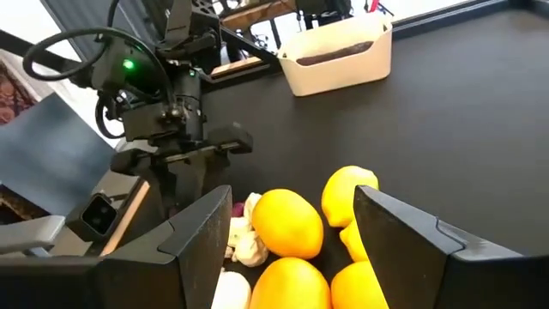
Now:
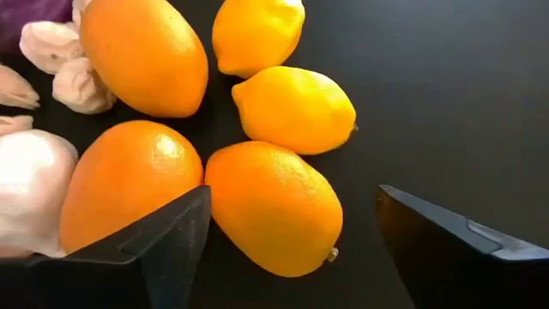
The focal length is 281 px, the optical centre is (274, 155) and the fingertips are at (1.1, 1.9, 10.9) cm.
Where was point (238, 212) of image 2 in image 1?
out of view
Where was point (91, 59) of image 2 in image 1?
[257, 230]
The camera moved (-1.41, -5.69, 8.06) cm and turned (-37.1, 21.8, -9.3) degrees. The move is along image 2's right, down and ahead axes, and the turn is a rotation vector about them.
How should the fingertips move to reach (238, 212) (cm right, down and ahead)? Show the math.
Same point in image 1: out of view, so can't triangulate
Depth ≈ 13.0 cm
Right of the camera = (x − centre x) × depth / focal length = (238 − 274) × 13.0 / 281 = -1.7 cm
Down from the camera = (y − centre y) × depth / focal length = (212 − 155) × 13.0 / 281 = 2.6 cm
From the fingertips = (right, down, depth) − fingertips = (-1.7, 2.6, 13.0) − (1.1, 1.9, 10.9) = (-2.8, 0.7, 2.1) cm
Would closing now pinch that exact spot? no
